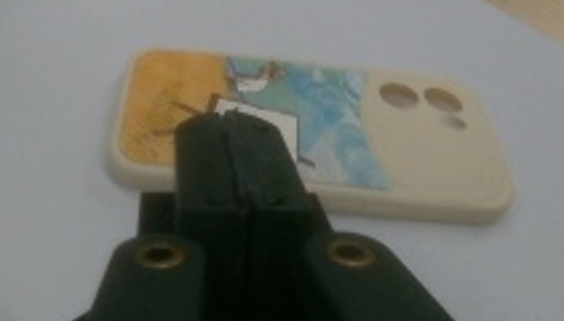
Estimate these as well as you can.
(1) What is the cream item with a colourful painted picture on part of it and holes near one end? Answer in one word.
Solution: Case
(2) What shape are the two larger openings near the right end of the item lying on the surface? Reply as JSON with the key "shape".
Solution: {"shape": "round"}
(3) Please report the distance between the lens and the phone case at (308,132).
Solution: 254 mm.
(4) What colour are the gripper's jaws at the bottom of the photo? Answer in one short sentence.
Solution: The gripper's jaws are black.
